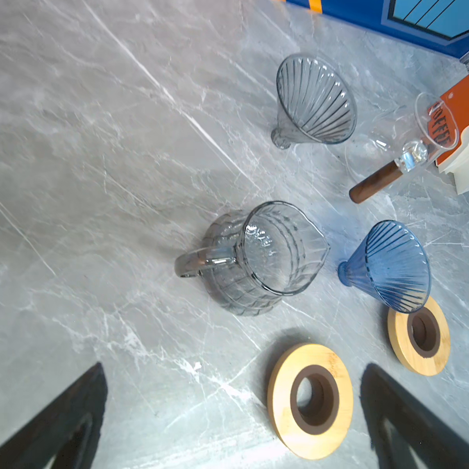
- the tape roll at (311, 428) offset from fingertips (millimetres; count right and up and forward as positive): [79, -201, 91]
